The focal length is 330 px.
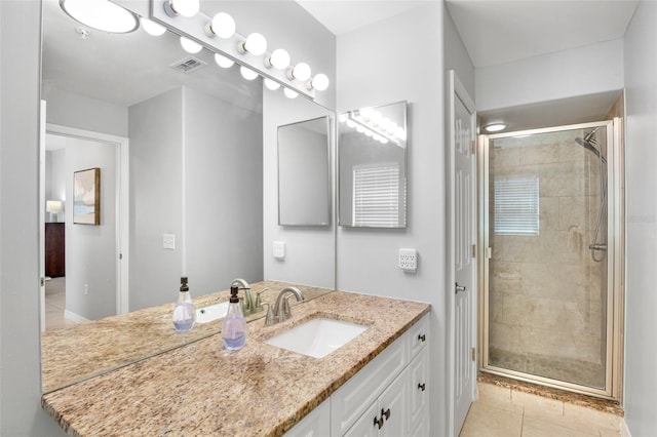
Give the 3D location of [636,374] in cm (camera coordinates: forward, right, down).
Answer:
(188, 176, 89)

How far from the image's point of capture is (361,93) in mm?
1999

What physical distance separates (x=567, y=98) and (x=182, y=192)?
2.56 metres

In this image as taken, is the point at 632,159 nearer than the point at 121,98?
No

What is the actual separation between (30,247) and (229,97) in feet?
3.04

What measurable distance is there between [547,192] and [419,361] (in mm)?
1944

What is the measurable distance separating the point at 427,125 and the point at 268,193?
0.92 m

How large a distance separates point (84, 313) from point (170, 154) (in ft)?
1.91

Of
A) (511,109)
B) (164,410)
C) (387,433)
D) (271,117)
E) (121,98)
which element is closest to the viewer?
(164,410)

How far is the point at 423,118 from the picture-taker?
1794 mm

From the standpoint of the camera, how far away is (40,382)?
83cm

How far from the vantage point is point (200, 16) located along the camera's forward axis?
124cm

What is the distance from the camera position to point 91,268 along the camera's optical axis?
100cm

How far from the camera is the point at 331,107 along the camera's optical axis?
80.4 inches

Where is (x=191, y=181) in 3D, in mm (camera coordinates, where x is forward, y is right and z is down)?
(1282, -531, -145)

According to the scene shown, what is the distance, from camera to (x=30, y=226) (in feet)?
2.69

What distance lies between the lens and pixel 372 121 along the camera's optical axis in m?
1.92

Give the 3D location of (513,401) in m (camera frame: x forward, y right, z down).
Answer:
(2.46, 1.38, 1.36)

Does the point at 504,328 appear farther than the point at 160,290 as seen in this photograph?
Yes

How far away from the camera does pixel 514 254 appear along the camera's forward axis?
284cm

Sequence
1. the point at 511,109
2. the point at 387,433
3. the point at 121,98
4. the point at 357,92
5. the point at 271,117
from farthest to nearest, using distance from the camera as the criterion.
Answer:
1. the point at 511,109
2. the point at 357,92
3. the point at 271,117
4. the point at 387,433
5. the point at 121,98

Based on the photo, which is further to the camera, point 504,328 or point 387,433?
point 504,328

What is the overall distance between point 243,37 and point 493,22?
1480mm
